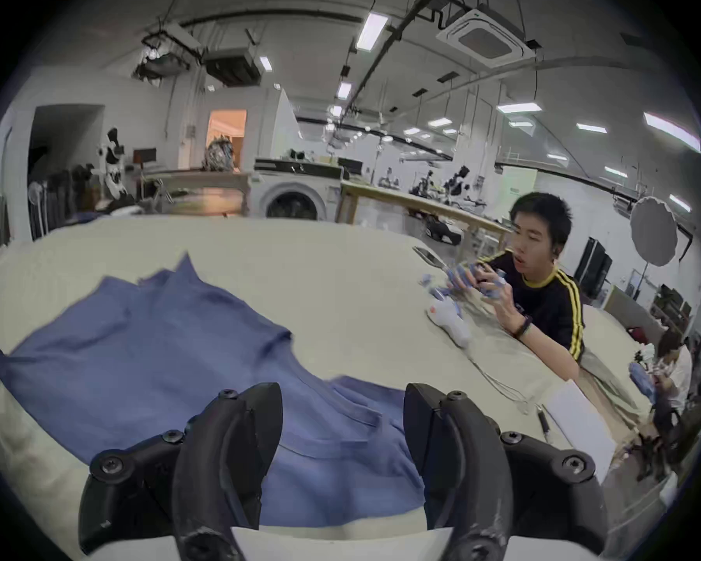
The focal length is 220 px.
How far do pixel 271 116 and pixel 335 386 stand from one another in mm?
6741

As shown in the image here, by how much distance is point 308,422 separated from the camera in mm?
206

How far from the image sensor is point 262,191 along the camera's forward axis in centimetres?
130.2

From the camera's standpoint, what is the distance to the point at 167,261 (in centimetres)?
43.8

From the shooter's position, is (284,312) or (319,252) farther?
(319,252)

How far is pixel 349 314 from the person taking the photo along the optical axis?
41.1 centimetres

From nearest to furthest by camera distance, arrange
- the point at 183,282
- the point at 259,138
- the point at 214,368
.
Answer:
1. the point at 214,368
2. the point at 183,282
3. the point at 259,138

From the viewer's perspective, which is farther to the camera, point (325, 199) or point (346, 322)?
point (325, 199)

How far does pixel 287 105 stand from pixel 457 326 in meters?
7.803

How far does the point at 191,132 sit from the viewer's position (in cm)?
411.5

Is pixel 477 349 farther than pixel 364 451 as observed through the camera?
Yes

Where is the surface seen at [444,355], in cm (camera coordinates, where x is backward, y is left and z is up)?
(-35.1, -16.4, -12.9)

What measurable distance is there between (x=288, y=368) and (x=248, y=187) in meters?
1.403

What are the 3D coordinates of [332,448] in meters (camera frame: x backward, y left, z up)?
(-0.182, 0.017, -0.170)

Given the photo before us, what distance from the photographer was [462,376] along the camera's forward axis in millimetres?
309

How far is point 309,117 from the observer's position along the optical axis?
655.6 cm

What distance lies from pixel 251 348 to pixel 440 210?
5.442ft

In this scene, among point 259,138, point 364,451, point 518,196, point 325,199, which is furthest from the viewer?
point 259,138

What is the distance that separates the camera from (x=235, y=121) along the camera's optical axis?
462.9 cm

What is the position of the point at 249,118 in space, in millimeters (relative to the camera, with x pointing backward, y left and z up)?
(-4575, 2683, 4438)

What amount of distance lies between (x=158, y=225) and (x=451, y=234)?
431.5 cm

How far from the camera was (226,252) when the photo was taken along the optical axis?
0.541 m

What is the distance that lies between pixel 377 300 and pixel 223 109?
23.062 feet
